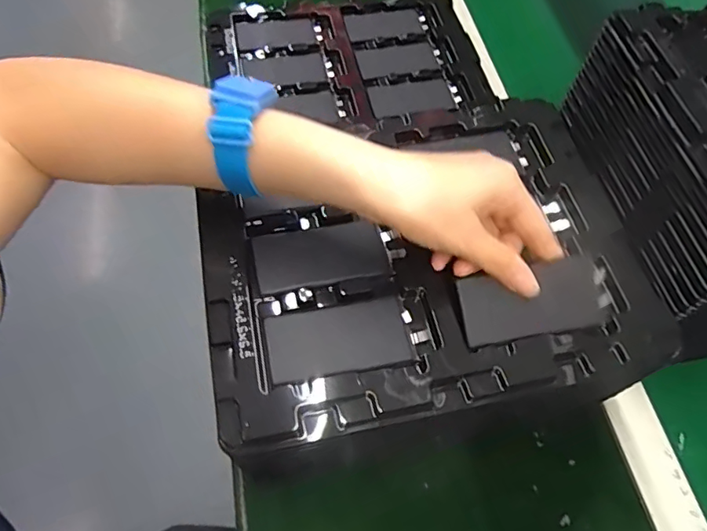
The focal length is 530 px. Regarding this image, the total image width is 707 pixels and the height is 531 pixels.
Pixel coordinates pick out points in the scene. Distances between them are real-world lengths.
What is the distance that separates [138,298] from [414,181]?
379mm

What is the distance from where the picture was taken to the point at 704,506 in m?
0.40

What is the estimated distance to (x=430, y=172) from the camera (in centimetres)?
28.0

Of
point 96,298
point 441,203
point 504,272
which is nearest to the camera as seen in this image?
point 441,203

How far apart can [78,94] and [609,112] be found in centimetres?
37.1

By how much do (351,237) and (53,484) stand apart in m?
0.46

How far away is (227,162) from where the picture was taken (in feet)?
0.94

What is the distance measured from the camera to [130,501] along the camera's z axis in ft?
1.93

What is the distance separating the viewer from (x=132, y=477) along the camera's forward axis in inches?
23.29

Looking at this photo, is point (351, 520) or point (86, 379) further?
point (86, 379)

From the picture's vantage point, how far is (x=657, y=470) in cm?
40.8

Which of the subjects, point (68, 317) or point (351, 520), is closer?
point (351, 520)

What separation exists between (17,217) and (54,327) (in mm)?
257

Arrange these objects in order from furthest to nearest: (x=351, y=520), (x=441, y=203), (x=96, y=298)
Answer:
(x=96, y=298)
(x=351, y=520)
(x=441, y=203)

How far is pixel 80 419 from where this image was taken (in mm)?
570

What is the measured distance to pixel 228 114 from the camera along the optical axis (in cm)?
27.2

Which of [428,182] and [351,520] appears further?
[351,520]

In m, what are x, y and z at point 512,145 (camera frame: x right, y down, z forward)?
(0.120, -0.091, 0.398)

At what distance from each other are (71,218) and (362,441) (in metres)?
0.33

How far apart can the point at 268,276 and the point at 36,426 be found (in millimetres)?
394

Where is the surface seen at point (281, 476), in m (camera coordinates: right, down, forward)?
(-0.053, 0.156, 0.388)

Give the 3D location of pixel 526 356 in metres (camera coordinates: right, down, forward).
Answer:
(0.102, 0.054, 0.310)

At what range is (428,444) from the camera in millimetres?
401
